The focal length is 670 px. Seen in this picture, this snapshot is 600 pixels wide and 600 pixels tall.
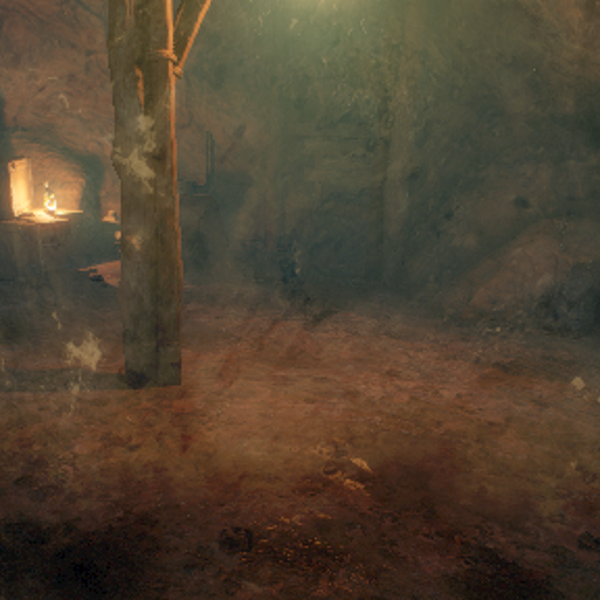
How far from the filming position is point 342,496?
4430 mm

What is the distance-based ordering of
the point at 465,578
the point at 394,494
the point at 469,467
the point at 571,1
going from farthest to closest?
the point at 571,1 → the point at 469,467 → the point at 394,494 → the point at 465,578

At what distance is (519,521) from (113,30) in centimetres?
493

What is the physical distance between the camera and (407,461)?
16.3 ft

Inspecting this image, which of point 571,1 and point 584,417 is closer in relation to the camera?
point 584,417

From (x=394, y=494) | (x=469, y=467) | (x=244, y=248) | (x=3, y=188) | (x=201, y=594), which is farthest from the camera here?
(x=244, y=248)

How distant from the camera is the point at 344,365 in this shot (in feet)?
23.8

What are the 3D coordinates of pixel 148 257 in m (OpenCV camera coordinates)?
(-1.38, -0.34, 6.20)

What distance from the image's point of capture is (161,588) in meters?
3.39

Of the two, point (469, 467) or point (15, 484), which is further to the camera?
point (469, 467)

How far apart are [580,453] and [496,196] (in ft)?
20.5

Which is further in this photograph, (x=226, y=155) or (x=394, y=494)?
(x=226, y=155)

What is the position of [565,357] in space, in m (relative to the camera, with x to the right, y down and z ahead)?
(3.11, 0.72, 7.78)

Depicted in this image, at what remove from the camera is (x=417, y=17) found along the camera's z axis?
10.4 meters

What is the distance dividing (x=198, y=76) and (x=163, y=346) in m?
9.72

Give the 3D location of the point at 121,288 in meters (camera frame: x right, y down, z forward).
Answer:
(-1.67, -0.06, 6.29)

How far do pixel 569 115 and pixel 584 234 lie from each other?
6.55ft

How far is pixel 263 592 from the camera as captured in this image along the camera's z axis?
334 centimetres

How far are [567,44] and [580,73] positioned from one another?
54 cm

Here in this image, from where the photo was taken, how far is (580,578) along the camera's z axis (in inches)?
146

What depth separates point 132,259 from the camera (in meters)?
6.15

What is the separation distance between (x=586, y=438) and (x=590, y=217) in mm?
5674

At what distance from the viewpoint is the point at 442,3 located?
1080cm
